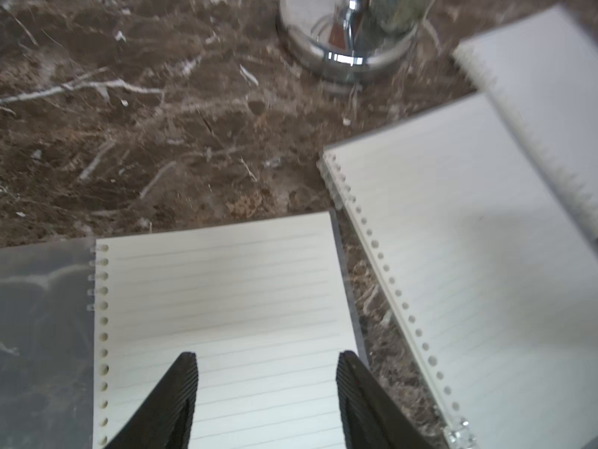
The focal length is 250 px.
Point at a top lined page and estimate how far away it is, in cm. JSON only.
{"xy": [234, 293], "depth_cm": 19.0}
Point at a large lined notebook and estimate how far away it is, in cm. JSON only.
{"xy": [506, 295], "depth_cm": 19.6}
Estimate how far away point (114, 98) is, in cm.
23.1
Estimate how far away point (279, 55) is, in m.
0.254
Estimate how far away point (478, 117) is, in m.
0.239
